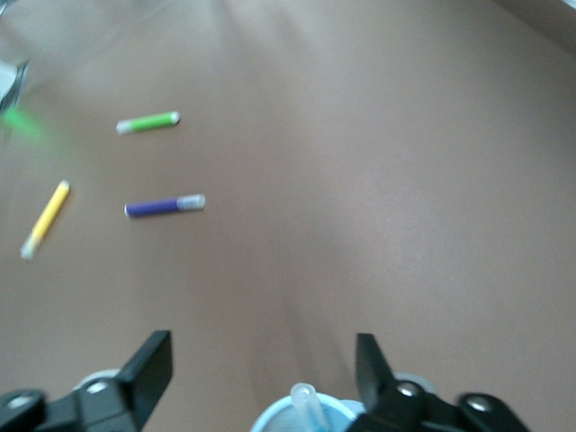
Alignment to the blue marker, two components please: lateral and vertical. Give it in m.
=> left: 0.122, up: 0.044
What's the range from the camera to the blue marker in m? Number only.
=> 0.457
